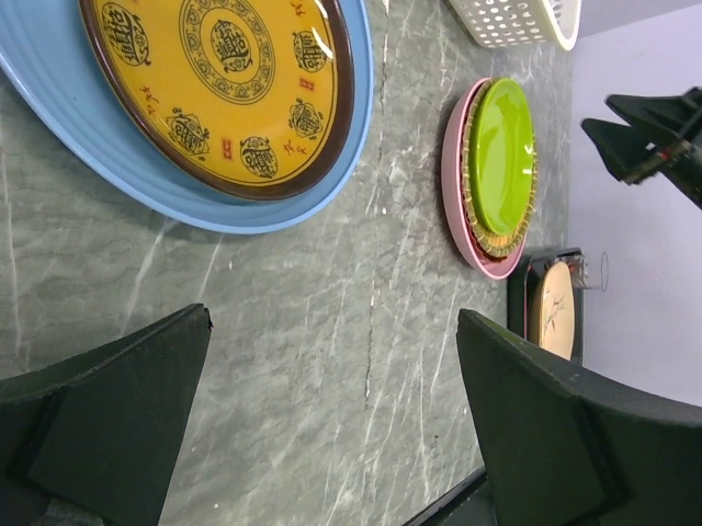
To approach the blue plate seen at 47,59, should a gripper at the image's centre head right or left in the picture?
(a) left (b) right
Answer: (a)
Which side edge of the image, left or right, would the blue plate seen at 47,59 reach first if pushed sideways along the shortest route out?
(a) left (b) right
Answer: (a)
